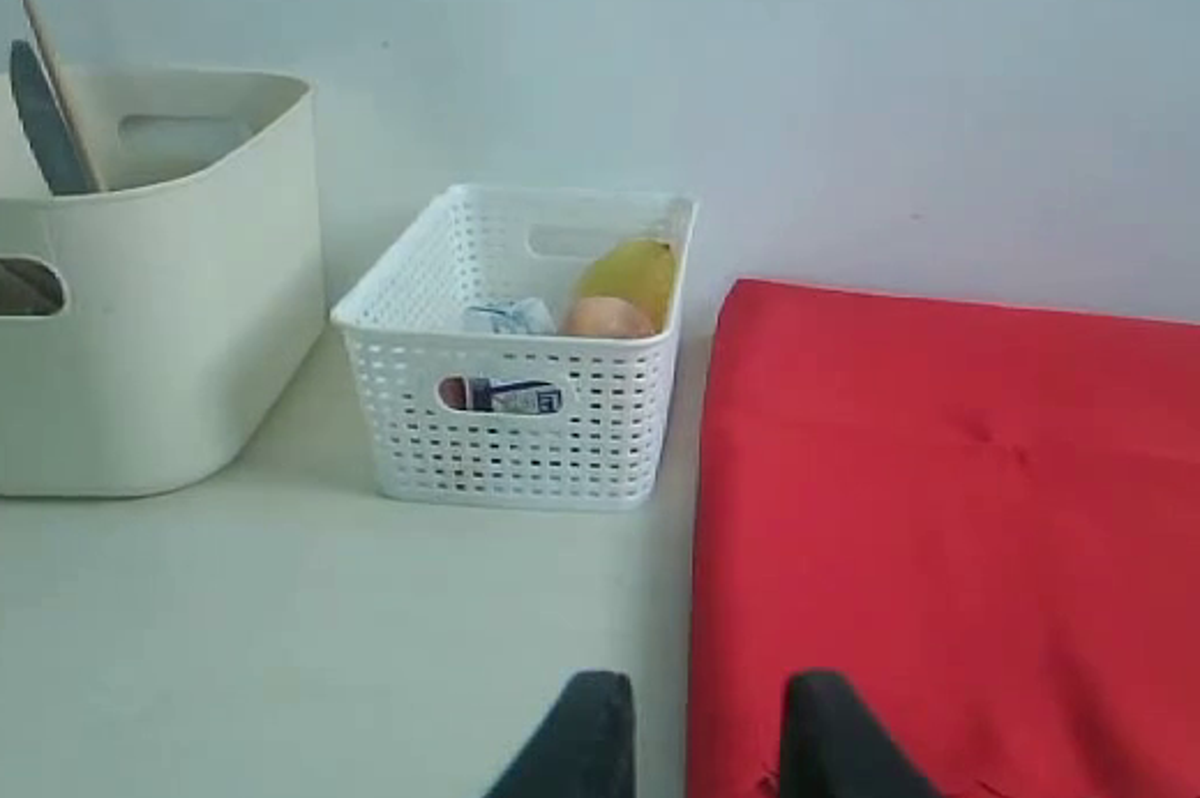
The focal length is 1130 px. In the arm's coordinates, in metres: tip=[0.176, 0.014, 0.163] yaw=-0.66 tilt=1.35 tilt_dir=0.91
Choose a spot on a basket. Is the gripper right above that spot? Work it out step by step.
Basket: pixel (525, 390)
Where the gripper would land: below the picture
Offset right in the picture ≈ -0.071 m
Offset up in the picture ≈ 0.337 m
Picture right, in the arm's axes = (cos(yaw), sin(yaw)) = (cos(-0.66), sin(-0.66)) = (0.790, -0.613)
Picture up, in the arm's axes = (-sin(yaw), cos(yaw)) = (0.613, 0.790)
Move = offset right × picture right + offset up × picture up = -0.071 × (0.790, -0.613) + 0.337 × (0.613, 0.790) = (0.150, 0.310) m
Target = tip + move = (0.176, 0.014) + (0.150, 0.310) = (0.326, 0.324) m
Length of the move = √(0.150² + 0.310²) = 0.344 m
Lined up (within 0.02 m)? 0.344 ≥ 0.02, so no
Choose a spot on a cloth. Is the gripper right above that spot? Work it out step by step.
Cloth: pixel (1053, 554)
Where the gripper would land: below the picture
Offset right in the picture ≈ 0.154 m
Offset up in the picture ≈ 0.291 m
Picture right, in the arm's axes = (cos(yaw), sin(yaw)) = (cos(-0.66), sin(-0.66)) = (0.790, -0.613)
Picture up, in the arm's axes = (-sin(yaw), cos(yaw)) = (0.613, 0.790)
Move = offset right × picture right + offset up × picture up = 0.154 × (0.790, -0.613) + 0.291 × (0.613, 0.790) = (0.300, 0.135) m
Target = tip + move = (0.176, 0.014) + (0.300, 0.135) = (0.476, 0.149) m
Length of the move = √(0.300² + 0.135²) = 0.329 m
Lined up (within 0.02 m)? 0.329 ≥ 0.02, so no
